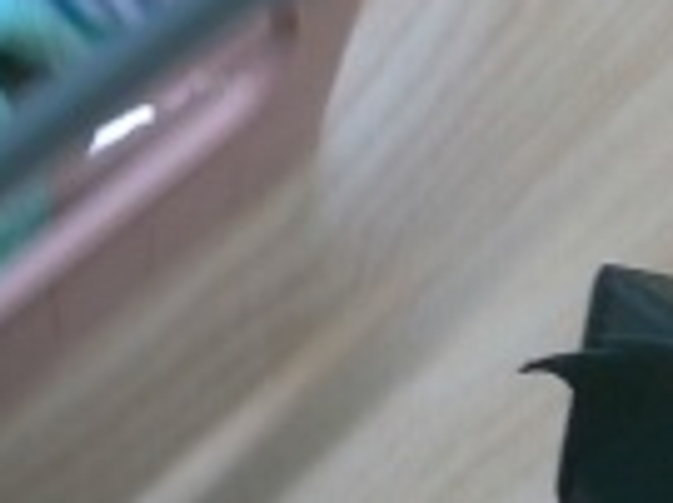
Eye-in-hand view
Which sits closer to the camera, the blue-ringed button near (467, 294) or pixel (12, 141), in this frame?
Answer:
Not visible.
Locate the bare table and estimate the distance from the camera (centimetres).
Answer:
(525, 122), 28 cm
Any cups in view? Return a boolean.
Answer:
False
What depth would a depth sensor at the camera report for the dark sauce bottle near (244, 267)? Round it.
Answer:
Not visible.
